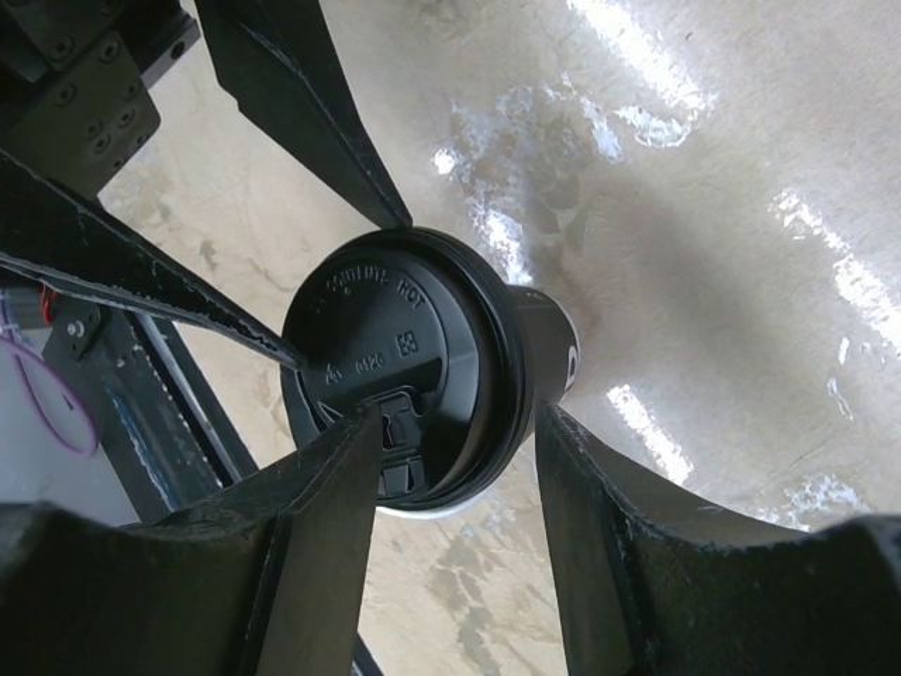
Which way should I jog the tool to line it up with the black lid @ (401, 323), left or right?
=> left
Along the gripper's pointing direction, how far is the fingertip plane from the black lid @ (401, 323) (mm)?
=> 25 millimetres
